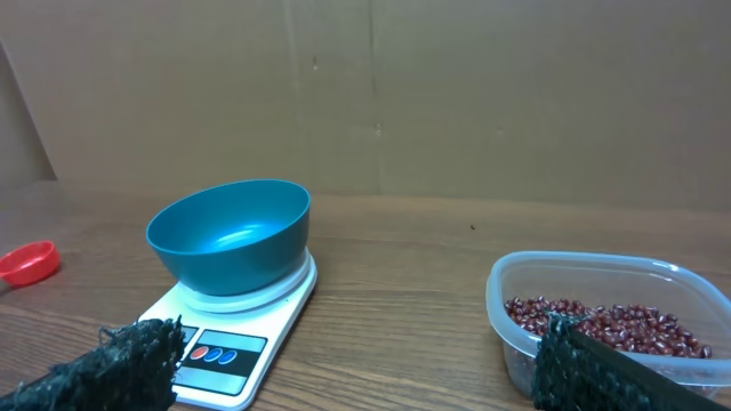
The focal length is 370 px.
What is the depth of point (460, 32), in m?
0.521
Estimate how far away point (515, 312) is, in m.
0.314
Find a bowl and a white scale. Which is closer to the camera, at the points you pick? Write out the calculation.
Bowl: at (226, 235), depth ≈ 45.6 cm
White scale: at (237, 327), depth ≈ 34.3 cm
Depths: 34.3 < 45.6
Answer: white scale
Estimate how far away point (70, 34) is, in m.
0.707
